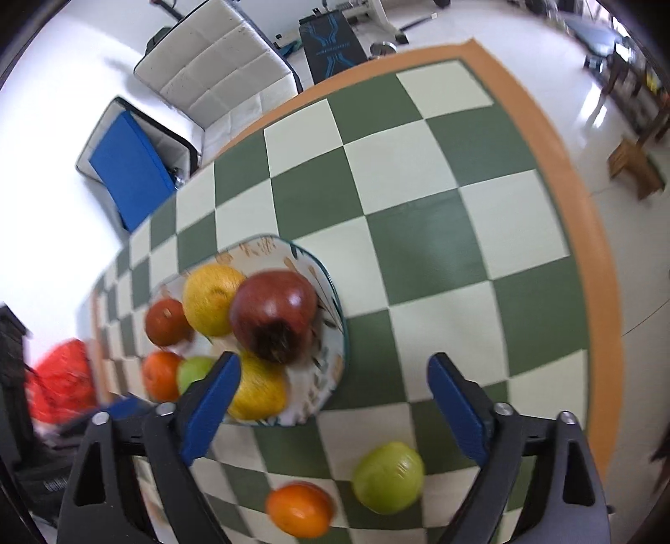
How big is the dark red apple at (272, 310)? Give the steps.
True size: about 5.9 cm
Opposite edges: (263, 359), (280, 270)
Apparent size = sqrt((280 - 263)^2 + (359 - 270)^2) = 91 px
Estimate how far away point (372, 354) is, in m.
0.193
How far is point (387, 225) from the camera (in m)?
0.196
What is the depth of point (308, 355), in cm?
20.3
